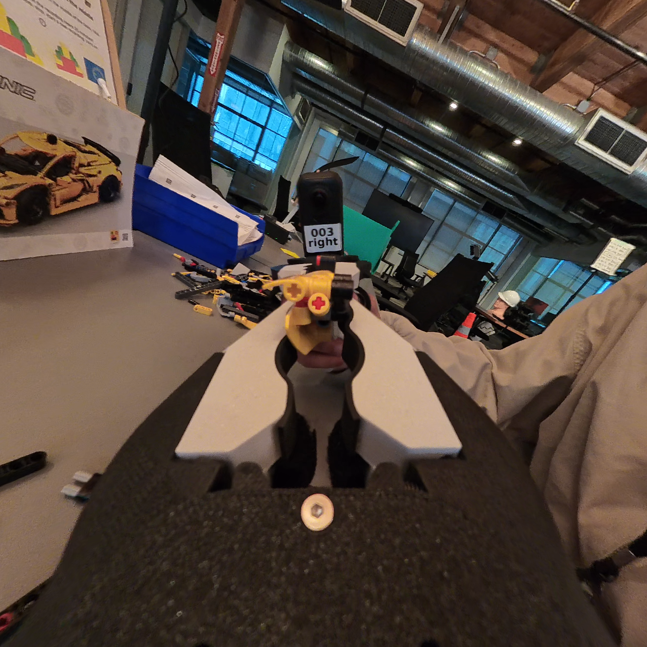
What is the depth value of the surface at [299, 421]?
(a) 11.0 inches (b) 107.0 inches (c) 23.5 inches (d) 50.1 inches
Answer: a
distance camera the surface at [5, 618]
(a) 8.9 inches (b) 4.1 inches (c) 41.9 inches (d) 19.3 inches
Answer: b
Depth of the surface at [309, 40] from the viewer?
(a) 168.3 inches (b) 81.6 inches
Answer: a
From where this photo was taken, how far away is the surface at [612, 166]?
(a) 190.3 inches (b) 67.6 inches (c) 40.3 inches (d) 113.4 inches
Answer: d
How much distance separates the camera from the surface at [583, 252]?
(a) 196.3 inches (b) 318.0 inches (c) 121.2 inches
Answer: a
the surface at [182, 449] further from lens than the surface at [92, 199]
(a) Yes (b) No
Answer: b
